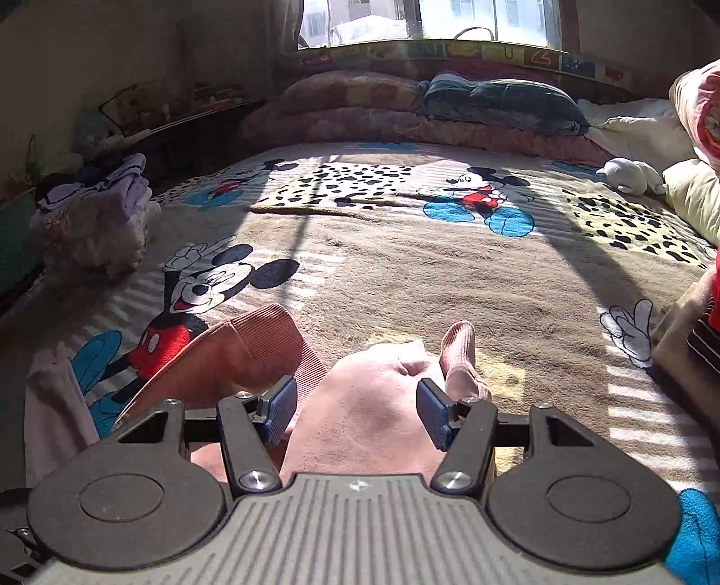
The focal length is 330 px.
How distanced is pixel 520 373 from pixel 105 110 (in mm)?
2000

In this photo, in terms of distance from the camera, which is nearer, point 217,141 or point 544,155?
point 544,155

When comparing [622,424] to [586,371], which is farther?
[586,371]

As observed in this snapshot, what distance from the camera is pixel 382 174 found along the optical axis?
71.3 cm

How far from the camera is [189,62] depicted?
1.491 m

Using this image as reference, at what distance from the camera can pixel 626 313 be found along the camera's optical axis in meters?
0.283

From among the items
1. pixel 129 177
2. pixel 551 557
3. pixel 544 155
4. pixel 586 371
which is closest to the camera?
pixel 551 557

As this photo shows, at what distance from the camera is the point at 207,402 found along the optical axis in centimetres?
24.4

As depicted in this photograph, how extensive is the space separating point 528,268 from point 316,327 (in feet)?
0.844

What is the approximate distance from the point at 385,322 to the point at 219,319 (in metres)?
0.174

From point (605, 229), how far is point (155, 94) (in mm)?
2122

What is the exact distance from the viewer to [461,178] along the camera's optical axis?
2.166ft

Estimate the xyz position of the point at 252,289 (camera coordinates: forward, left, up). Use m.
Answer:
(0.375, 0.119, 0.017)

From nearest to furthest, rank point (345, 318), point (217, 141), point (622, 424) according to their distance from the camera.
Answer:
point (622, 424) → point (345, 318) → point (217, 141)

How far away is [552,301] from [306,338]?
10.05 inches

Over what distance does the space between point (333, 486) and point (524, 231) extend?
1.596 ft

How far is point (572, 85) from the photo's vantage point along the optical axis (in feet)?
3.170

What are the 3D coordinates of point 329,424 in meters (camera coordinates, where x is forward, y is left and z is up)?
(0.188, 0.015, -0.071)

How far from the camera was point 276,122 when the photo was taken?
1209mm

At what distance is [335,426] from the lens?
0.187m

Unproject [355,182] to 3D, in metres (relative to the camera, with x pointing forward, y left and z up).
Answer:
(0.675, -0.001, 0.255)

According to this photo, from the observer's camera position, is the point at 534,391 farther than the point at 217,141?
No

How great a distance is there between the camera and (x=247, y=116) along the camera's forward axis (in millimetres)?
1337
